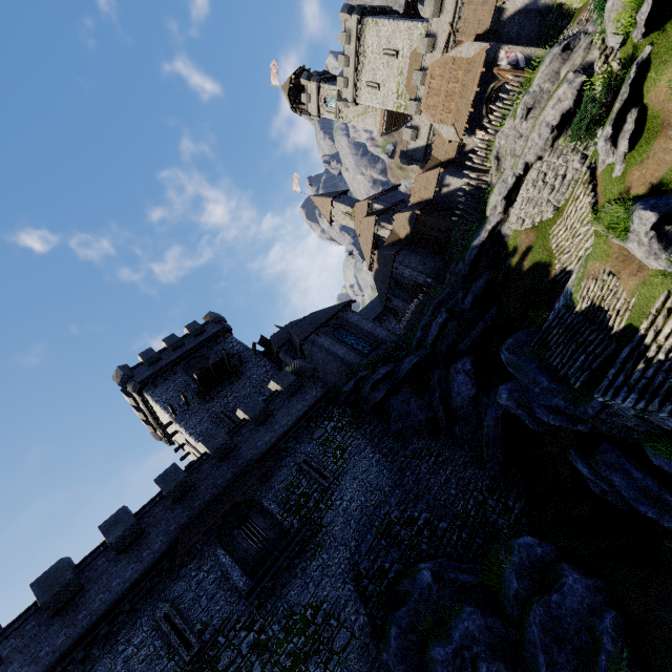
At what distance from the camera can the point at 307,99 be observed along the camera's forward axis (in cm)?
5950

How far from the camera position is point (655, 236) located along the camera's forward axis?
34.4 feet

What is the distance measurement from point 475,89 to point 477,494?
28.4 meters

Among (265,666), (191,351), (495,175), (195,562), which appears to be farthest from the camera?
(191,351)

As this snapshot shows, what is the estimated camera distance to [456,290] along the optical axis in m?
24.0

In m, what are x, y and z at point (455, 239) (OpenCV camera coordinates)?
(10.56, -8.51, 29.77)

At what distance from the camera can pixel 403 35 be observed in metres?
44.0

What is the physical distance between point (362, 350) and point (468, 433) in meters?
10.3

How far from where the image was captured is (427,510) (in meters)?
18.4

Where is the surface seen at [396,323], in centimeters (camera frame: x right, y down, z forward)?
(865, -173, 4812)

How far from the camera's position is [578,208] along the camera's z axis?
15.9 m

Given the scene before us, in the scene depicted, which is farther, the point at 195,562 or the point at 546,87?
the point at 546,87

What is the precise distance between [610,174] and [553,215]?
696 centimetres

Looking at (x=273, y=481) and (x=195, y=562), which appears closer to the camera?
(x=195, y=562)

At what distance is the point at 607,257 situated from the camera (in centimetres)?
1331

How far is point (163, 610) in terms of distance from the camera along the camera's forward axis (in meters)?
15.3

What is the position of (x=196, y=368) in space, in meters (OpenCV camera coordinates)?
(-13.50, 3.11, 32.59)

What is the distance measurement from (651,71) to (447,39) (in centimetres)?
3445

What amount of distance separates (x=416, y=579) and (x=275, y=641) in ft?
22.4

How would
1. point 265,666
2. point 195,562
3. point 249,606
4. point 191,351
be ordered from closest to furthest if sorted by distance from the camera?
point 265,666
point 249,606
point 195,562
point 191,351

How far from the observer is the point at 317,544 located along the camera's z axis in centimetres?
1731

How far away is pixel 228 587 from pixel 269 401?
1024cm

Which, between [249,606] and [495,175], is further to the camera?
[495,175]
